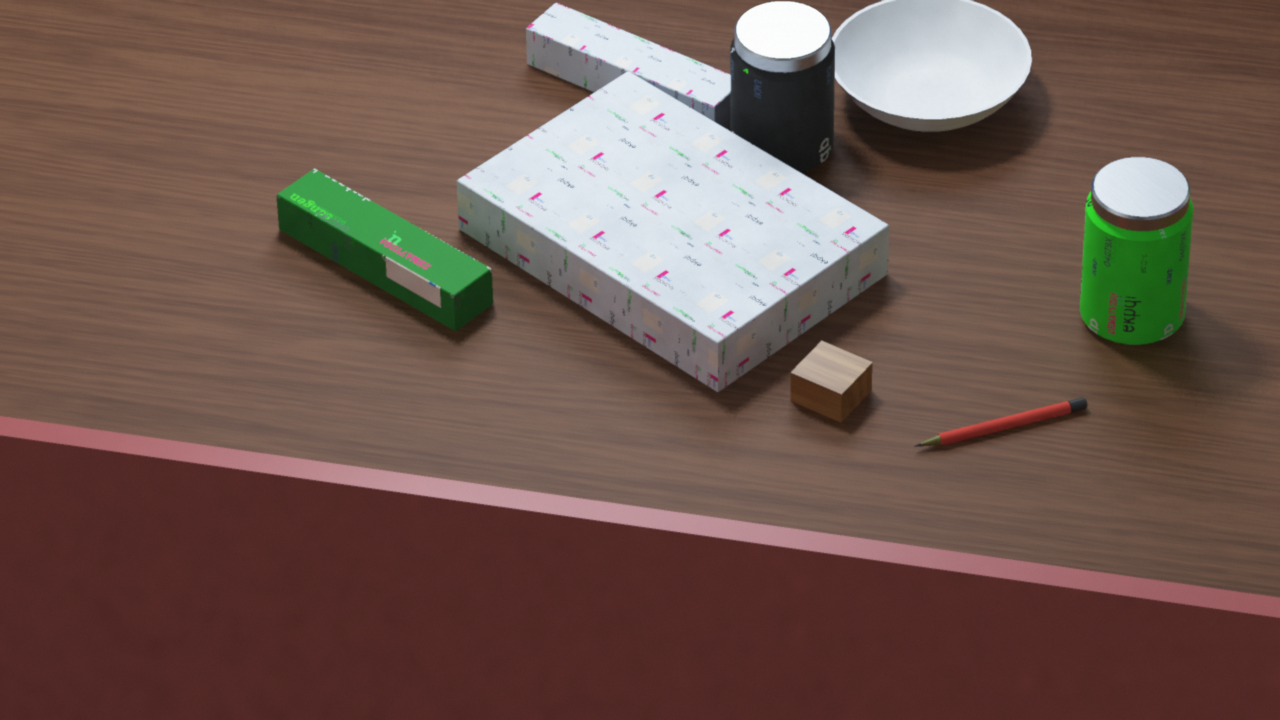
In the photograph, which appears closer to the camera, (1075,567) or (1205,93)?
(1075,567)

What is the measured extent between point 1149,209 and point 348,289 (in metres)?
0.63

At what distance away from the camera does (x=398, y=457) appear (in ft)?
12.21

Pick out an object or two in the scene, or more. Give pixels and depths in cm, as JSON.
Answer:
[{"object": "block", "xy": [831, 381], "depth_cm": 373.7}, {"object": "bowl", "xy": [930, 62], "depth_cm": 407.1}]

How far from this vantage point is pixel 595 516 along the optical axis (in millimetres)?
3505

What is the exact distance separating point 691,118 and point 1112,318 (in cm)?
39.2

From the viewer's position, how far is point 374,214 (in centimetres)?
388.1

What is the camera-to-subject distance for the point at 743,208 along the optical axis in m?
3.86

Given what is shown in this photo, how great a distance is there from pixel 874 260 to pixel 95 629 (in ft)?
2.21

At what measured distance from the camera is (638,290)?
12.420ft

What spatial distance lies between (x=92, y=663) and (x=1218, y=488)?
2.806 feet

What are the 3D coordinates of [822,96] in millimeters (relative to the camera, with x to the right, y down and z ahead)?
(145, -210, 3927)

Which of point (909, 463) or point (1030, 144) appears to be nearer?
point (909, 463)

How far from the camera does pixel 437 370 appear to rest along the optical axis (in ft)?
12.45

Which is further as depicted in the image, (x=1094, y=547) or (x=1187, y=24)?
(x=1187, y=24)

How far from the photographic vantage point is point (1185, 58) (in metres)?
4.08

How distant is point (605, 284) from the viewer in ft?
12.50

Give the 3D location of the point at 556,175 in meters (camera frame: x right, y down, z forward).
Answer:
(-0.066, -0.146, 3.892)
